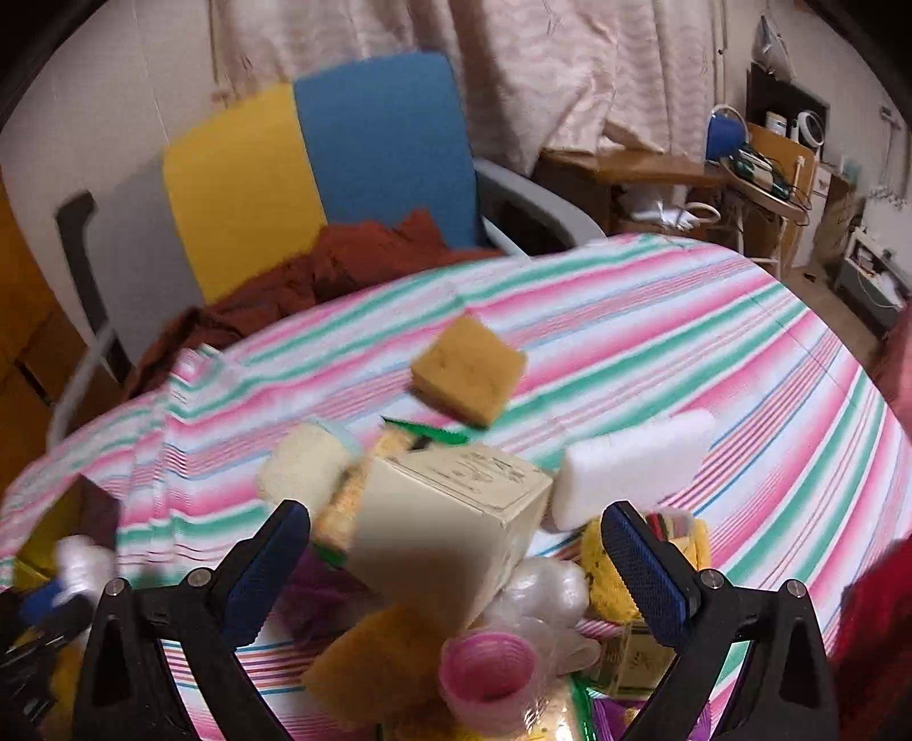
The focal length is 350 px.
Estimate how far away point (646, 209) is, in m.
0.69
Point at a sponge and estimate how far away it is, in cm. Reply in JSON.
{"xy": [470, 374], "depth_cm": 23.6}
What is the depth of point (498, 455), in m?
0.17
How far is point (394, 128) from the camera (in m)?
0.61
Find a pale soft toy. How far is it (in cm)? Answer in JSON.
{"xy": [308, 461], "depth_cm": 19.7}
